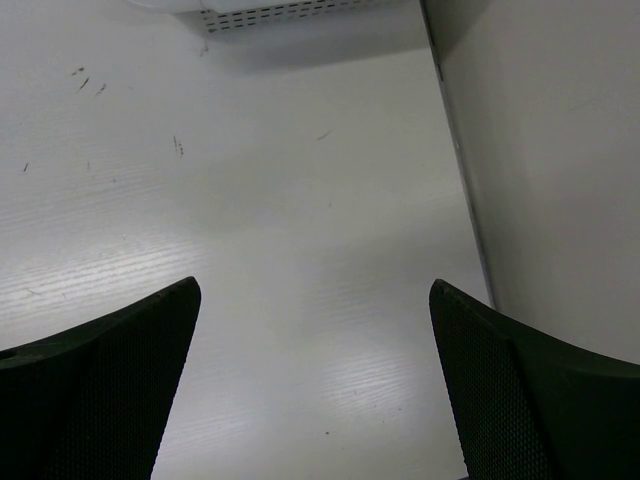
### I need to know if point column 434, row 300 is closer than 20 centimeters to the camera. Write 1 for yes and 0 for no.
1

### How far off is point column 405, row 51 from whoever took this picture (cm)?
34.2 centimeters.

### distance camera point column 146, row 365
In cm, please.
10.6 centimeters.

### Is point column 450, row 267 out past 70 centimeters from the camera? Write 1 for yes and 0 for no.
0

